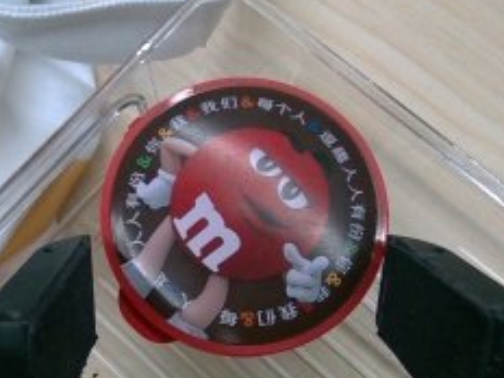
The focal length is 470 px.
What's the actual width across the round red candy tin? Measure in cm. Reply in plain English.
Around 5.1 cm, I'd say.

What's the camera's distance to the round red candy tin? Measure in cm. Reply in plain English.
It's about 8.5 cm away.

